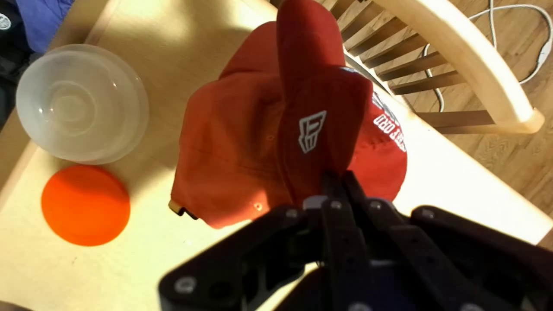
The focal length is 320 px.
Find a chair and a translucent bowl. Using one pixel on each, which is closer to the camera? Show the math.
Chair: at (466, 48), depth ≈ 45.7 cm
Translucent bowl: at (82, 103), depth ≈ 50.3 cm
Depths: 45.7 < 50.3
Answer: chair
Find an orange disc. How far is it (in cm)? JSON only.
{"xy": [85, 204], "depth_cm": 58.1}
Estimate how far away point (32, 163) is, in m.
0.57
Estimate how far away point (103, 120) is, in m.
0.52
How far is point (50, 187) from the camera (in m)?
0.57
